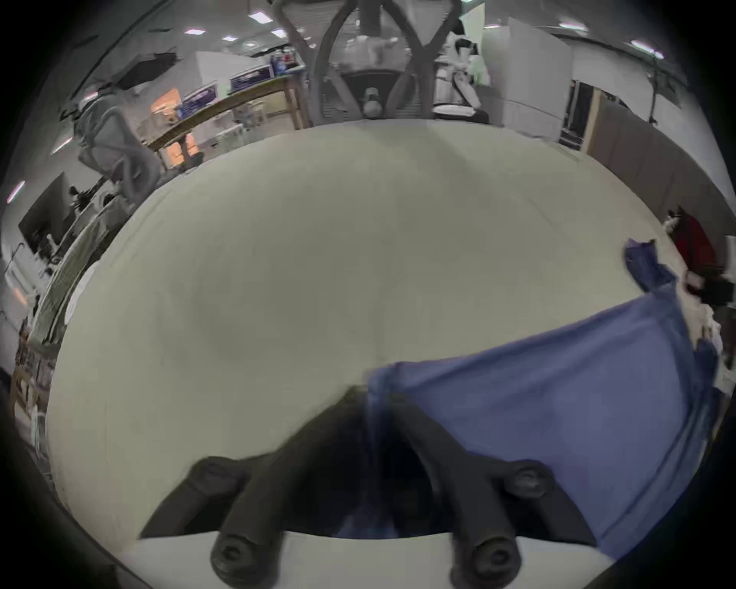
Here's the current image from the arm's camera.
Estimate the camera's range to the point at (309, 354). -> 125 mm.
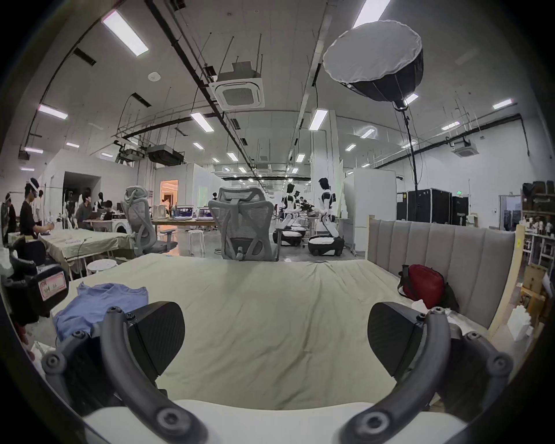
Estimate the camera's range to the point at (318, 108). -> 3362 mm.
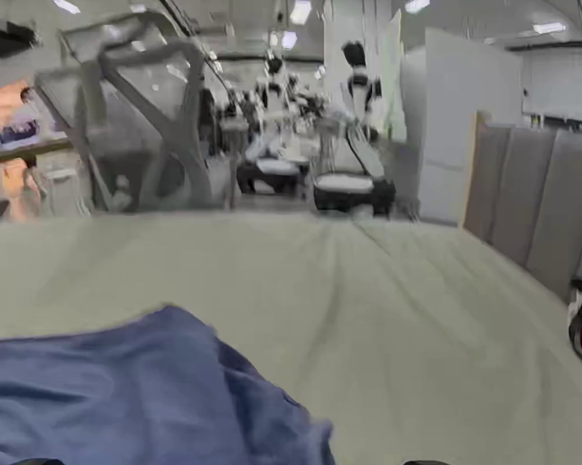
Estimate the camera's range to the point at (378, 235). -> 809 mm.
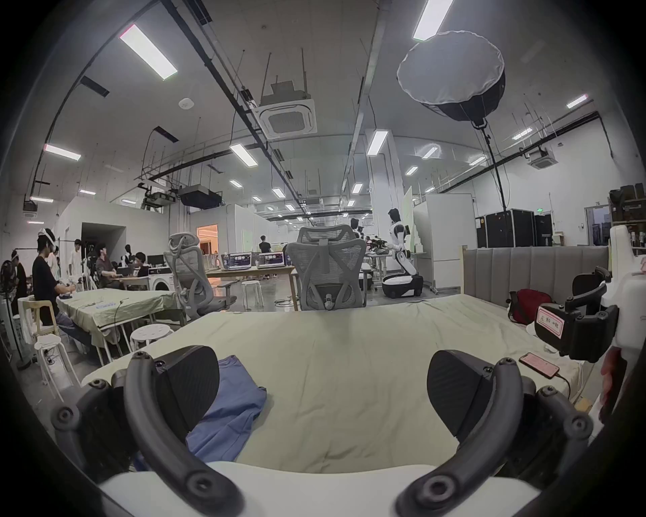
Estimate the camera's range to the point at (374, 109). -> 4464 mm.
